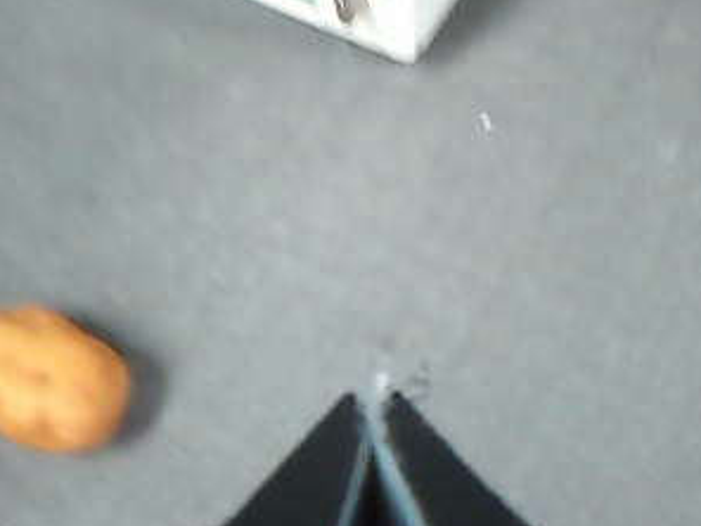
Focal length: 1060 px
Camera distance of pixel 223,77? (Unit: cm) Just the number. 64.1
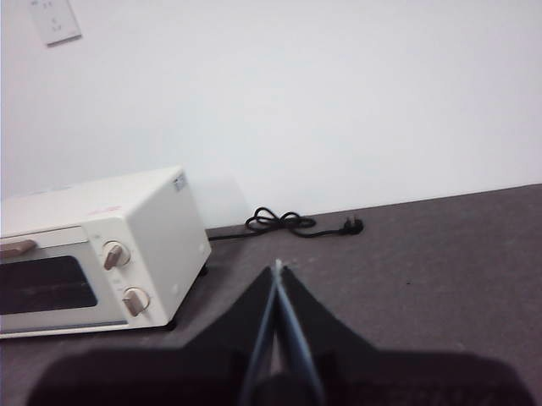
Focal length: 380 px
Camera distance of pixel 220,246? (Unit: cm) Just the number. 81.0
